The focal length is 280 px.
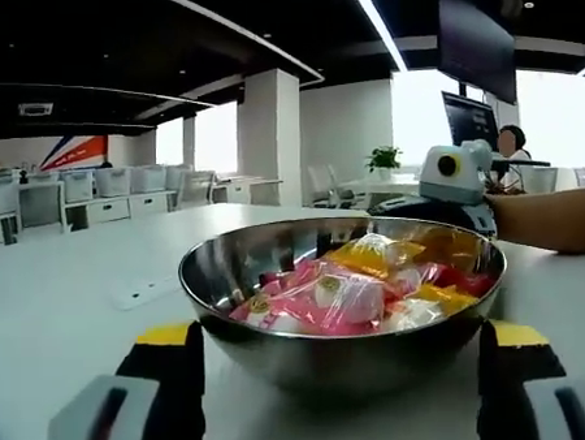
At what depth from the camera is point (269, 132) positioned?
4.281 meters

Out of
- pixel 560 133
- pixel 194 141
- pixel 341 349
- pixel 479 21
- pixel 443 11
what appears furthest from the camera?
pixel 194 141

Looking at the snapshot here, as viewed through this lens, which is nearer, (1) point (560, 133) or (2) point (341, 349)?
(2) point (341, 349)

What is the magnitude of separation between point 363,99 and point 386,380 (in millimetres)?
5125

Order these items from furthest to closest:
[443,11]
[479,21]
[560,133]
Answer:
[560,133]
[479,21]
[443,11]

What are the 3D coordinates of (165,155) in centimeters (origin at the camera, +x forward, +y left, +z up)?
(590.1, 305.8, 142.3)

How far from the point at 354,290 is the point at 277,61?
467.7cm

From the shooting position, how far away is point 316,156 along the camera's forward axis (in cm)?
513.2

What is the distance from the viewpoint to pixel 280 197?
4.388 meters

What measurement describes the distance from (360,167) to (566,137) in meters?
3.793

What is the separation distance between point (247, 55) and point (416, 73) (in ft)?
9.499

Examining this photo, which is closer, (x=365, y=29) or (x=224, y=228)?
(x=224, y=228)

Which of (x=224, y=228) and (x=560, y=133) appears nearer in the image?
(x=224, y=228)

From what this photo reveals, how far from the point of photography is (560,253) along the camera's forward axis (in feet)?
0.921

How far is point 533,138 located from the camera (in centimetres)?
297.6

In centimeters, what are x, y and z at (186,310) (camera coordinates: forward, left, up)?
(27.0, 11.7, -9.7)

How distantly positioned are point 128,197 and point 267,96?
3047 millimetres

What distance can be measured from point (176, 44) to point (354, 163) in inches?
142.30

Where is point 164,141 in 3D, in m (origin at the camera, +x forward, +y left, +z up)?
(5.885, 3.135, 1.767)

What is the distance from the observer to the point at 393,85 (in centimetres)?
419.3

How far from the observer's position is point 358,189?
234.2 cm

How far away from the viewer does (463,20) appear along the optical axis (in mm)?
638

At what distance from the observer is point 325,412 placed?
13.6cm
